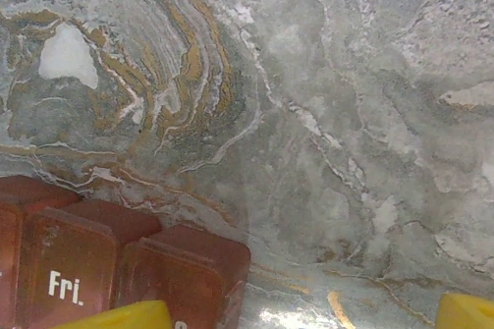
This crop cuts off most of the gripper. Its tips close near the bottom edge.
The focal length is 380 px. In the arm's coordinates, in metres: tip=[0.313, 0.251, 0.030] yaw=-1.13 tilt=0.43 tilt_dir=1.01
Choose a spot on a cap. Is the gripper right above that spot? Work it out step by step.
Cap: pixel (13, 198)
Spot straight below the gripper: (315, 291)
Gap right in the picture ≈ -0.078 m
Gap up in the picture ≈ 0.028 m
Picture right, in the arm's axes = (cos(yaw), sin(yaw)) = (cos(-1.13), sin(-1.13)) = (0.427, -0.904)
Picture up, in the arm's axes = (-sin(yaw), cos(yaw)) = (0.904, 0.427)
Move = gap right * picture right + gap up * picture up = -0.078 * (0.427, -0.904) + 0.028 * (0.904, 0.427) = (-0.008, 0.082) m
Goal = tip + move = (0.313, 0.251) + (-0.008, 0.082) = (0.305, 0.333) m
Distance to move = sqrt((-0.008)^2 + 0.082^2) = 0.082 m
Lined up (within 0.02 m)? 0.082 >= 0.02, so no
